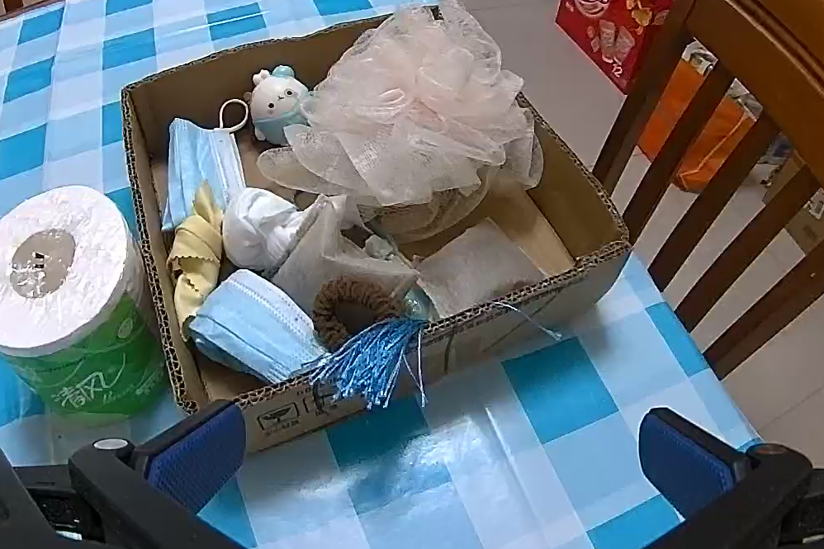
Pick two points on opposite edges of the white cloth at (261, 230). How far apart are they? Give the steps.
Actual size ≈ 4.7 cm
Edges: (224, 218), (297, 242)
Apparent size = √((297 - 224)² + (242 - 218)²) = 77 px
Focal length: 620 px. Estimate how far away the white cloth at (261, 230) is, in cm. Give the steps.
Depth = focal length × actual size / apparent size = 620 × 4.7 / 77 = 37.8 cm
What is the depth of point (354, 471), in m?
0.325
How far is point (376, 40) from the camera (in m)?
0.355
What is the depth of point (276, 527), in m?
0.302
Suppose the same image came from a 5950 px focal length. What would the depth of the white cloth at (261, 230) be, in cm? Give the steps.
Depth = focal length × actual size / apparent size = 5950 × 4.7 / 77 = 363.2 cm
